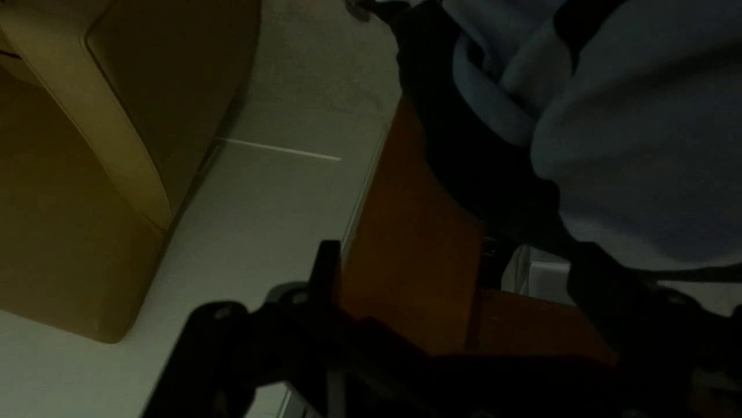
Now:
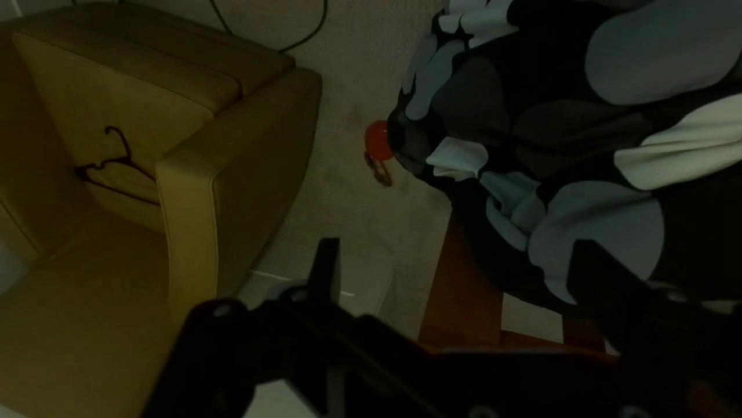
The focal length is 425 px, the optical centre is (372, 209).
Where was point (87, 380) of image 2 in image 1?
[51, 278]
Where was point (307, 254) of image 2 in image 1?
[284, 115]
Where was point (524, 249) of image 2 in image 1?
[524, 144]
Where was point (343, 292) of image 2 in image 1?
[327, 157]
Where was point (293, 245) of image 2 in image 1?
[267, 106]
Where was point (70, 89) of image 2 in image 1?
out of view
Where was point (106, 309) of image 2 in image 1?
[55, 201]
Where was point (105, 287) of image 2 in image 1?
[47, 176]
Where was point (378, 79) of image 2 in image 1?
out of view
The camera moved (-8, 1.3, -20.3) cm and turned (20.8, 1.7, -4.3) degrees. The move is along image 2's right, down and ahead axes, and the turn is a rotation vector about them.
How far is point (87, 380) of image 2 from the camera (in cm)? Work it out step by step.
Same point in image 1: (51, 278)
Lens distortion: small
Without the rotation = (51, 278) rotated by (-20.8, -1.7, 4.3) degrees = (-24, 428)
Shift in x = -24 - 87 = -111 px
Pixels from centre = -24 - 372 = -396 px
Depth = (focal length * move right - pixels from centre * move ahead) / shift = (425 * (-8) - (-396) * (-20.3)) / (-111) = (-3400 - 8038.8) / (-111) = -11438.8 / (-111) = 103.1 cm
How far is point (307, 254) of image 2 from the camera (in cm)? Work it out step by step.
Same point in image 1: (284, 115)
Lens distortion: small
Without the rotation = (284, 115) rotated by (-20.8, -1.7, 4.3) degrees = (274, 264)
Shift in x = 274 - 307 = -33 px
Pixels from centre = 274 - 372 = -98 px
Depth = (focal length * move right - pixels from centre * move ahead) / shift = (425 * (-8) - (-98) * (-20.3)) / (-33) = (-3400 - 1989.4) / (-33) = -5389.4 / (-33) = 163.3 cm
